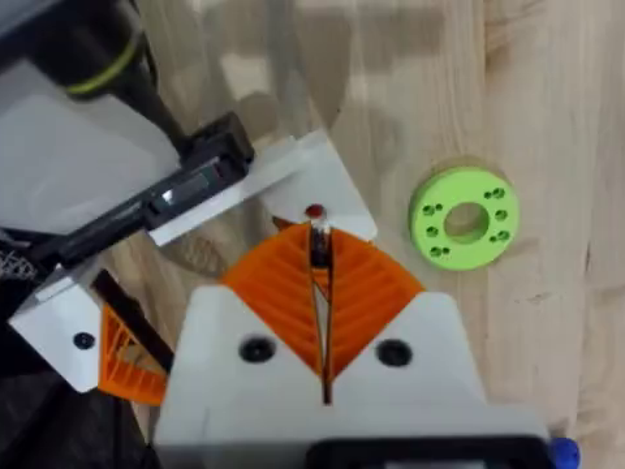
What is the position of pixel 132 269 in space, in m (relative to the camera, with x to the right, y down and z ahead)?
(-0.158, 0.030, 0.418)

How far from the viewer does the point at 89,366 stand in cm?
23.8

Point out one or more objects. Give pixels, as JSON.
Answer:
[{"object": "screw", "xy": [314, 214]}]

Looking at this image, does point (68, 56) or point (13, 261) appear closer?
point (68, 56)

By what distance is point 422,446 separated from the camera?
0.093 m

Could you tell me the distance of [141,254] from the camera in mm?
413

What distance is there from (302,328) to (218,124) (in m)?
0.131

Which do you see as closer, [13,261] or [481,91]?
[481,91]

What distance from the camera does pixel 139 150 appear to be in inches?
6.33

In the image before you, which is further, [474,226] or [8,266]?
[8,266]

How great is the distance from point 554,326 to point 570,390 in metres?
0.085

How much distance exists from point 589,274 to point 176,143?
0.400 metres

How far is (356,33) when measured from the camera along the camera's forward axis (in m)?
0.347

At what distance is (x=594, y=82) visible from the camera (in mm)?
368

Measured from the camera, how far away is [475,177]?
0.375m

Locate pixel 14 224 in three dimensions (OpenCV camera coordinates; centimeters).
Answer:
(-10.3, -0.3, 16.4)

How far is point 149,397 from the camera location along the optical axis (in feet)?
0.845
